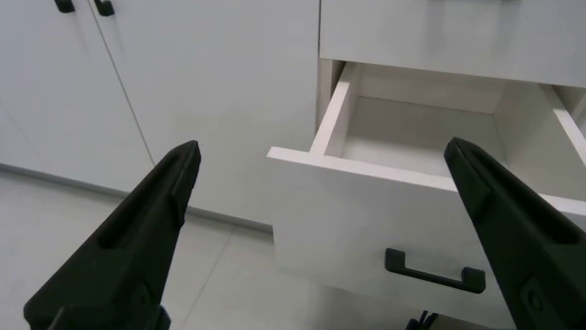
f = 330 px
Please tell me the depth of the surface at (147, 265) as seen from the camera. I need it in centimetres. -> Roughly 8.5 cm.
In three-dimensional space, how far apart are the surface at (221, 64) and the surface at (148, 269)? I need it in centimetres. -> Around 49.2 cm.
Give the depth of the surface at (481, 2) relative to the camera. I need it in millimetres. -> Approximately 386 mm.
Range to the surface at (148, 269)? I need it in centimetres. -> Looks like 8.5 cm.
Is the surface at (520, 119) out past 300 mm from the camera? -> yes
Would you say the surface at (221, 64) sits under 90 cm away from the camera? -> yes
